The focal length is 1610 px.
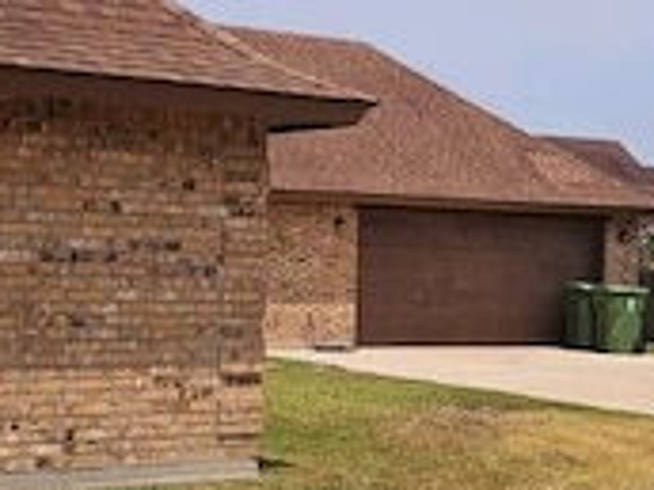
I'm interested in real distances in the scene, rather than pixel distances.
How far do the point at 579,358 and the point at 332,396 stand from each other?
9.05m

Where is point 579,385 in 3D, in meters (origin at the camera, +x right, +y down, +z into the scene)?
(2.93, 1.63, 18.45)

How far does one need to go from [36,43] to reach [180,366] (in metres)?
2.13

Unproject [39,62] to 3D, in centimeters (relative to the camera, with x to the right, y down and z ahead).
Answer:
(-158, -101, 902)

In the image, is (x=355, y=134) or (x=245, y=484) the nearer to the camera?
(x=245, y=484)

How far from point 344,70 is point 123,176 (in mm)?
19123

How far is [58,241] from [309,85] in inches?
71.1

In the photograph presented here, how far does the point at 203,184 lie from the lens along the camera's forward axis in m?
9.97

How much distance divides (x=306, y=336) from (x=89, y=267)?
1404 centimetres

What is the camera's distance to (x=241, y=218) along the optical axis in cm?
1010

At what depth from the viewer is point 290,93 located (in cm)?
974

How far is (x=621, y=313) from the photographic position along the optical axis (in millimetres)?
25162

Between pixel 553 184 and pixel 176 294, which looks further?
pixel 553 184

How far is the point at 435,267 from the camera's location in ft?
82.2

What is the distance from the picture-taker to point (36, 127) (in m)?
9.39

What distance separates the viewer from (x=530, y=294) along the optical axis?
25.9 metres

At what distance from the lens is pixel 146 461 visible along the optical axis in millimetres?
9771

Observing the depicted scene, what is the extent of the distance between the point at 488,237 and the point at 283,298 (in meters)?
3.95

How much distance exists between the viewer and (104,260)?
31.6ft

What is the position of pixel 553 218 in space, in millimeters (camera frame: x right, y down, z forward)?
(3708, -433, 26135)
